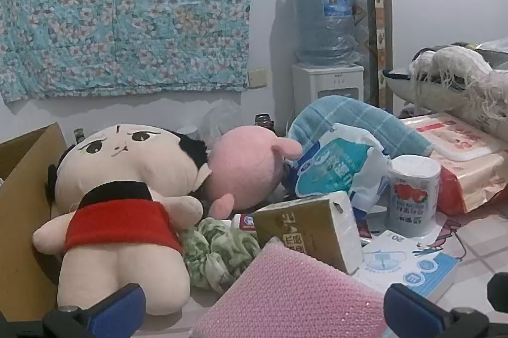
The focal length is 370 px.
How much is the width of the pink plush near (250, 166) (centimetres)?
7.5 centimetres

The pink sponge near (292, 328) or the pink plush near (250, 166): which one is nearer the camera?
The pink sponge, I think.

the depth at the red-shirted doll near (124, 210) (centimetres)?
It's about 26.2 centimetres away.

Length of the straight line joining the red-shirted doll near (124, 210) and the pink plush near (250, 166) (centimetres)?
Roughly 13.2 centimetres.

